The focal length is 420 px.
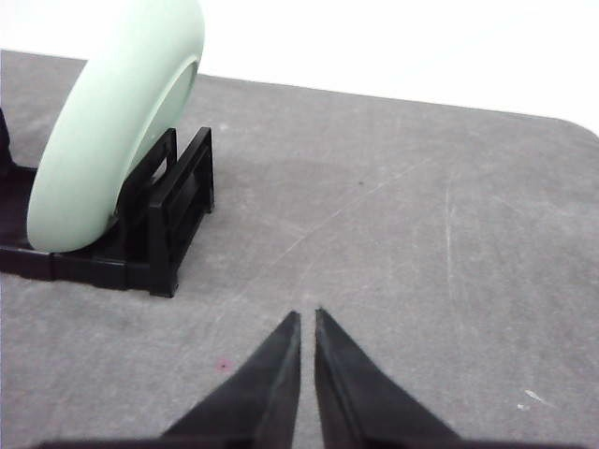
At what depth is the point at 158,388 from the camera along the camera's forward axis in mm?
241

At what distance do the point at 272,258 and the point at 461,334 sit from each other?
0.497 ft

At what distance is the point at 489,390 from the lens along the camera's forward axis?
0.867ft

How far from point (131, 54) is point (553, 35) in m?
0.650

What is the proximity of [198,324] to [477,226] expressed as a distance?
11.00 inches

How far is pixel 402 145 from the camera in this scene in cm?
55.2

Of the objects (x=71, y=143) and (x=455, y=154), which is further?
(x=455, y=154)

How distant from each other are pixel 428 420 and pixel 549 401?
24.4 cm

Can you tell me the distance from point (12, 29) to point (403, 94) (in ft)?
2.081

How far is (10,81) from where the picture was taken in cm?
57.2

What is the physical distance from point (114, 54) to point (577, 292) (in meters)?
0.374

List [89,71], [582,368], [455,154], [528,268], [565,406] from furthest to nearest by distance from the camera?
[455,154] > [528,268] > [582,368] > [565,406] > [89,71]

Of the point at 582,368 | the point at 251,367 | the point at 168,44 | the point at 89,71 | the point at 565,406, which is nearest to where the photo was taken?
the point at 251,367

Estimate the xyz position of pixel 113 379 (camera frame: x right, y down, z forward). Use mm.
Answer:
(-110, 89, 242)

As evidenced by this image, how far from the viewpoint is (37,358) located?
0.247 m

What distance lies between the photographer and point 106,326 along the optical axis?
271mm

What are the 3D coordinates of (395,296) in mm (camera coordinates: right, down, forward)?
(67, 56, 323)

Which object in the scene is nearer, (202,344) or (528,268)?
(202,344)

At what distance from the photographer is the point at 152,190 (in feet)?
0.947

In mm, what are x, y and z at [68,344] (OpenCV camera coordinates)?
(-144, 74, 257)

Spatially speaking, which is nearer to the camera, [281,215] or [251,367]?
[251,367]

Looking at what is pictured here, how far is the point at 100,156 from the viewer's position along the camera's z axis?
212mm

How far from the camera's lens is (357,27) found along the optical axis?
0.643 metres
